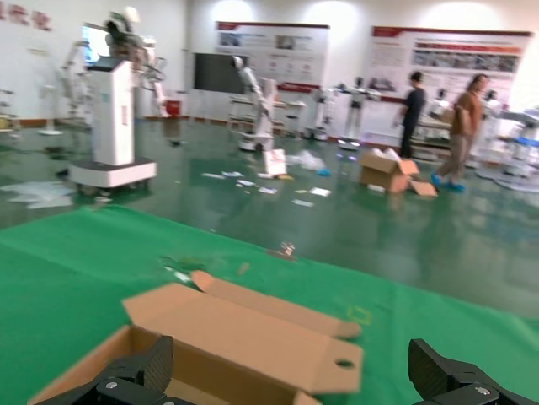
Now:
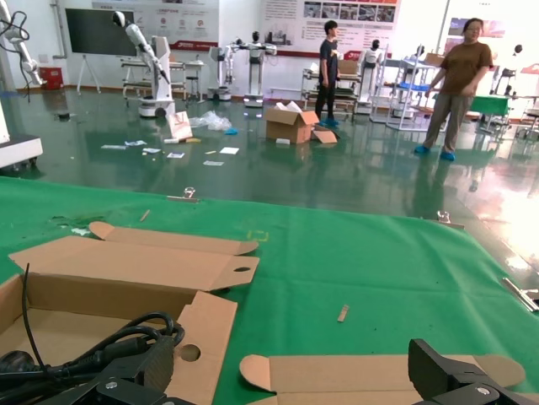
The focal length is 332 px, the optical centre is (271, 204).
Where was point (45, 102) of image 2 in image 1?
[163, 129]
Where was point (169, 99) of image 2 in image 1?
[268, 135]
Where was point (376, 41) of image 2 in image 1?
[492, 92]
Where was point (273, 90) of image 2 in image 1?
[371, 134]
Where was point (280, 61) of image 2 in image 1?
[381, 106]
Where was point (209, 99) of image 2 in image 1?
[305, 138]
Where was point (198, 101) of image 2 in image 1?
[294, 139]
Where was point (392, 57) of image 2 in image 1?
[510, 109]
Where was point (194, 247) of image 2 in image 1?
[291, 318]
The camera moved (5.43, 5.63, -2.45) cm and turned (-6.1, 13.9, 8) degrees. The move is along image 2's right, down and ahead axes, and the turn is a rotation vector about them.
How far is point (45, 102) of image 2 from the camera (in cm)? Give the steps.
Match in image 1: (163, 129)
Lens distortion: small
Corrected for the turn = (163, 129) rotated by (6.1, -13.9, -8) degrees = (45, 103)
Shift in y = 103 − 102 = 1 px, too small to triangulate
Estimated depth ≈ 517.9 cm
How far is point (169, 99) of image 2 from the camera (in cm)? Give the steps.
Match in image 1: (268, 135)
Lens distortion: small
Corrected for the turn = (268, 135) rotated by (6.1, -13.9, -8) degrees = (172, 101)
Shift in x = 172 − 169 = 3 px, too small to triangulate
Estimated depth ≈ 478.8 cm
